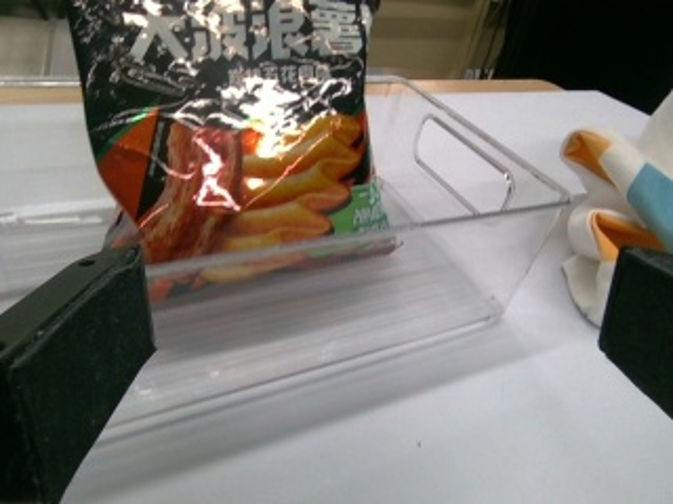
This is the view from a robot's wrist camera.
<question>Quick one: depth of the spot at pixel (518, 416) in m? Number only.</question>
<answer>0.211</answer>
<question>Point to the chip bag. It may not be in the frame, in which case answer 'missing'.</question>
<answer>(232, 137)</answer>
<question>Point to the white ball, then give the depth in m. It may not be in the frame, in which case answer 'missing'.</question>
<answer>missing</answer>
